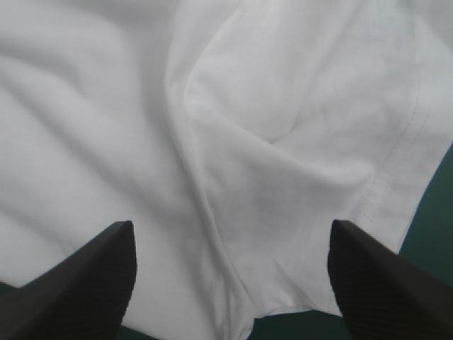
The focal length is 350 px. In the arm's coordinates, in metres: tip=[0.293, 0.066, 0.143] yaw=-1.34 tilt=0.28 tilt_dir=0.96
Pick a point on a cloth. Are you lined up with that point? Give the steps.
Cloth: at (230, 125)
Going straight down, the gripper lands at: (252, 192)
Gap right in the picture ~ -0.013 m
Gap up in the picture ~ 0.037 m
Picture right, in the arm's axes = (cos(yaw), sin(yaw)) = (cos(-1.34), sin(-1.34)) = (0.229, -0.973)
Picture up, in the arm's axes = (-sin(yaw), cos(yaw)) = (0.973, 0.229)
Move = gap right * picture right + gap up * picture up = -0.013 * (0.229, -0.973) + 0.037 * (0.973, 0.229) = (0.033, 0.021) m
Target = tip + move = (0.293, 0.066) + (0.033, 0.021) = (0.326, 0.087) m
Length of the move = sqrt(0.033**2 + 0.021**2) = 0.039 m
Lined up (within 0.02 m)? 0.039 >= 0.02, so no
